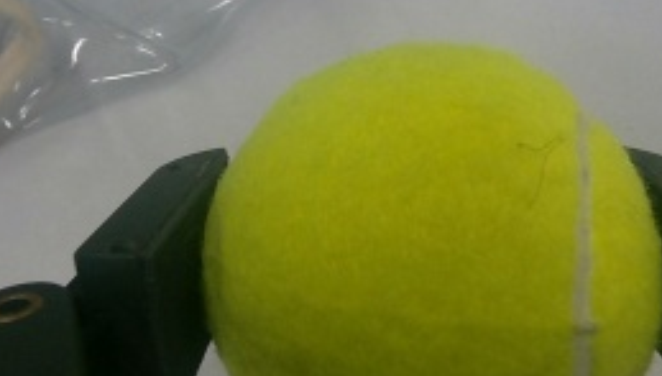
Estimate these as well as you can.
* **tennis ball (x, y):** (430, 267)
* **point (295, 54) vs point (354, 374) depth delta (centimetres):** 12.2
